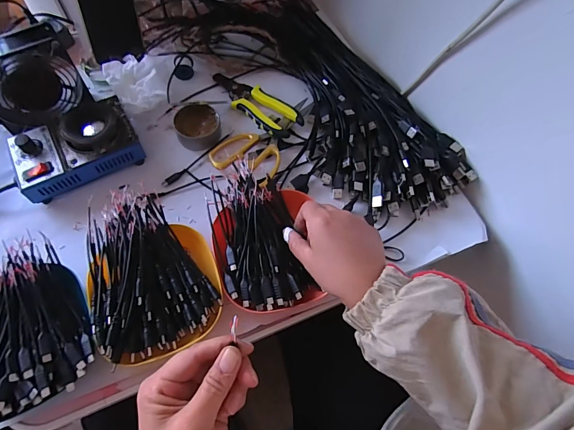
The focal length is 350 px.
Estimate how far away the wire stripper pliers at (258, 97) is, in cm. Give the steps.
Edges: (216, 73), (300, 125)
Real span parallel to the image plane ≈ 14.7 cm
Span in the image = √((300 - 216)² + (125 - 73)²) = 99 px
Depth = focal length × real span / span in the image = 350 × 14.7 / 99 = 52.0 cm
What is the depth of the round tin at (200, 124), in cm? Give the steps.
Edges: (173, 127), (221, 127)
Real span parallel to the image plane ≈ 6.7 cm
Span in the image = 221 - 173 = 48 px
Depth = focal length × real span / span in the image = 350 × 6.7 / 48 = 48.9 cm
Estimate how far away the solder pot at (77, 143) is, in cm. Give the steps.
Edges: (14, 178), (133, 127)
Real span parallel to the image plane ≈ 16.9 cm
Span in the image = √((133 - 14)² + (178 - 127)²) = 129 px
Depth = focal length × real span / span in the image = 350 × 16.9 / 129 = 45.9 cm
